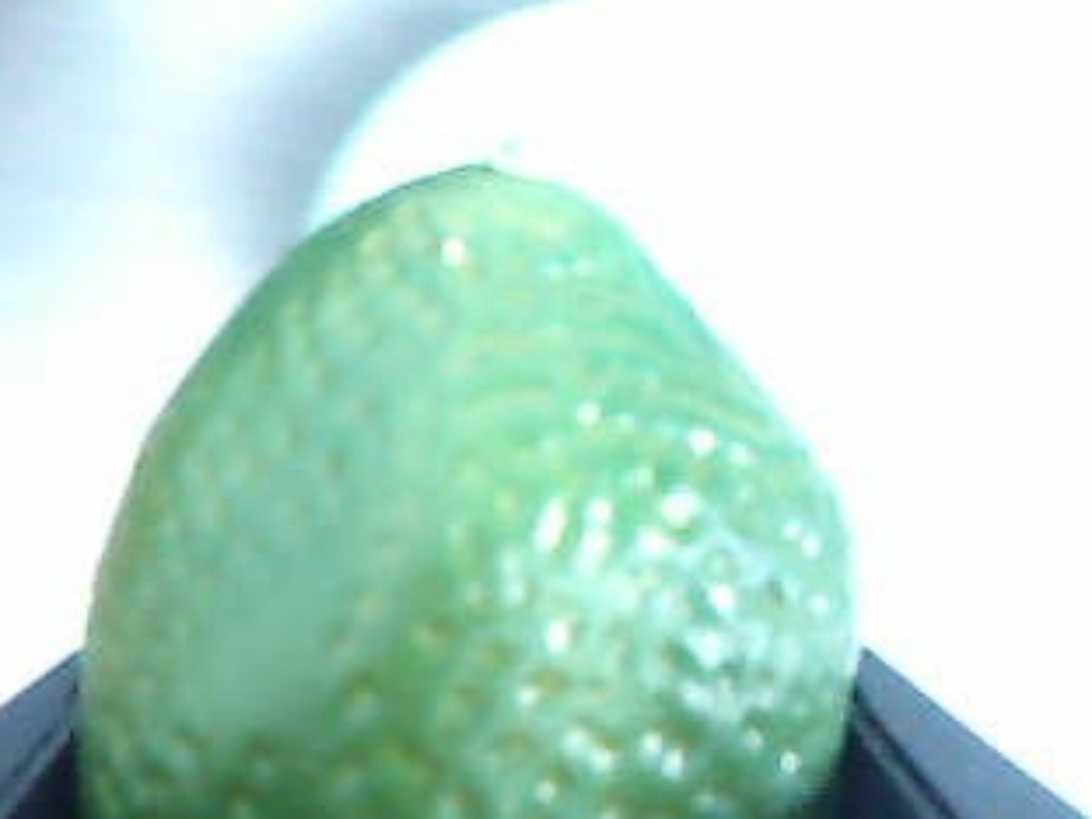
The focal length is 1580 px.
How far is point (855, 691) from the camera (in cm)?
10.9
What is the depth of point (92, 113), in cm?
30.1
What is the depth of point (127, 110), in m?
0.303
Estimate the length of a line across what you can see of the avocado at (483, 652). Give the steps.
Actual span ≈ 4.9 cm
Edge pixels: (82, 652), (855, 652)
Span in pixels = 855 - 82 = 773 px
